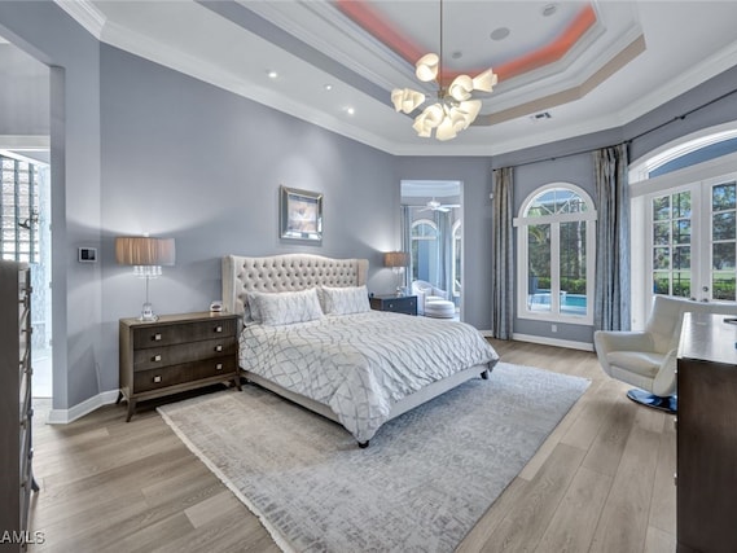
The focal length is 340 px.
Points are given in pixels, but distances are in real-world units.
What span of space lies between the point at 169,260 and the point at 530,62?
4717mm

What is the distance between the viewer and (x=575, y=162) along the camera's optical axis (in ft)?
17.0

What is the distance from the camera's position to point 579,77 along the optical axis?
419 cm

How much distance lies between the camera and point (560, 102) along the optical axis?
4.53m

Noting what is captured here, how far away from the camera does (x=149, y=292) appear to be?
3272 millimetres

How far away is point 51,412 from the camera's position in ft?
8.88

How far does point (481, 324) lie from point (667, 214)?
3.01 metres

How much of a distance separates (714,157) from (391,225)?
4.06 m

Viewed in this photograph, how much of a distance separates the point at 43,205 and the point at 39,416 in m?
3.09

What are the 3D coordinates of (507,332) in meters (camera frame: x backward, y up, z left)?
(-5.76, -0.95, -2.36)

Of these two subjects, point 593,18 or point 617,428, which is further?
point 593,18

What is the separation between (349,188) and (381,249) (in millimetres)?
1191

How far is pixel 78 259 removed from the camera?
280 cm

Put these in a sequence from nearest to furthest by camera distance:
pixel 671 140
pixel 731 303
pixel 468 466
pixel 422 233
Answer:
pixel 468 466, pixel 731 303, pixel 671 140, pixel 422 233

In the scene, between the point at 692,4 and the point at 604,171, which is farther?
the point at 604,171

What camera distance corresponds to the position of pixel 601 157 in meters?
4.79

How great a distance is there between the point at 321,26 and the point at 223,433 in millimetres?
3777

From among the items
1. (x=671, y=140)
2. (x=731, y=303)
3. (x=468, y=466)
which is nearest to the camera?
(x=468, y=466)

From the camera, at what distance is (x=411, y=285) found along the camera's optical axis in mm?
8170

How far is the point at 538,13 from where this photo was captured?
333 cm

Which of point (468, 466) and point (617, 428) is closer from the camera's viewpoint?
point (468, 466)

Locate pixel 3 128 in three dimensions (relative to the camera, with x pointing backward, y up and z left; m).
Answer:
(-3.64, 1.58, 3.90)

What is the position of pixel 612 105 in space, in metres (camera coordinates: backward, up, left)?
(-4.47, 2.25, -3.21)
